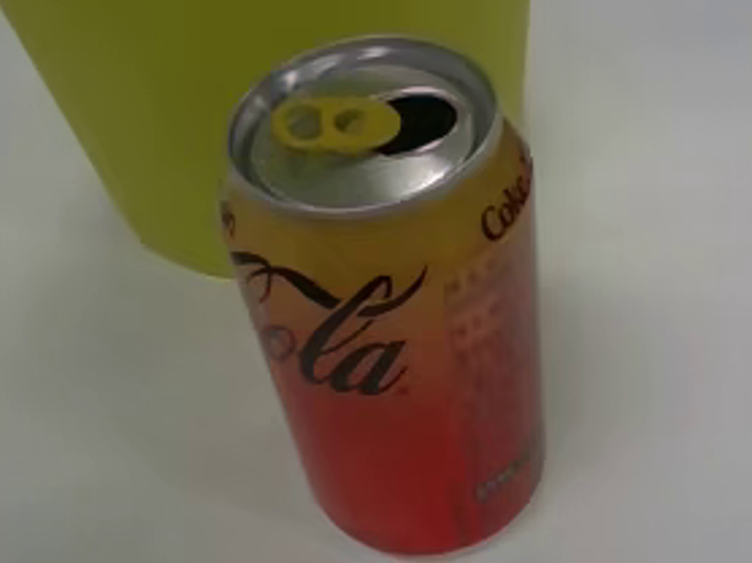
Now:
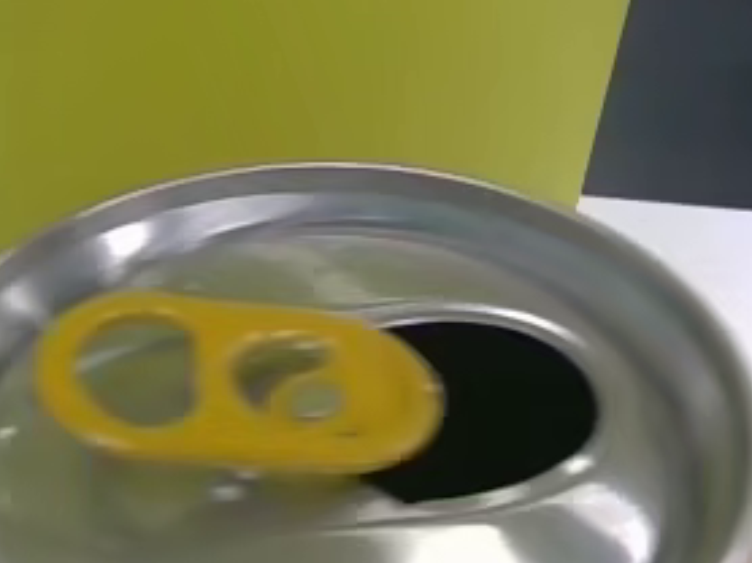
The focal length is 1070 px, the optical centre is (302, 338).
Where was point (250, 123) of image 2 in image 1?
[305, 0]
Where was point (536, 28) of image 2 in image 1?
out of view
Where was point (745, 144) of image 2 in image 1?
out of view
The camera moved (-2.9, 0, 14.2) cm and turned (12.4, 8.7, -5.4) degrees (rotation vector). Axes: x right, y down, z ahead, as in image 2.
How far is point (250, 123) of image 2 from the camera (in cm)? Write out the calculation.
Same point in image 1: (305, 0)
Lens distortion: small
Without the rotation = (305, 0) rotated by (-12.4, -8.7, 5.4) degrees = (165, 234)
Disparity in y = 234 - 123 = 111 px
Pixels from centre = 234 - 338 = -104 px
Depth = (focal length × move down - pixels from centre × move ahead) / disparity = (1070 × 0 - (-104) × 14.2) / 111 = (0 - (-1476.8)) / 111 = 1476.8 / 111 = 13.3 cm
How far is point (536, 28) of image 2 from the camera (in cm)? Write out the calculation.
Same point in image 1: out of view, so can't triangulate
Depth ≈ 15.5 cm
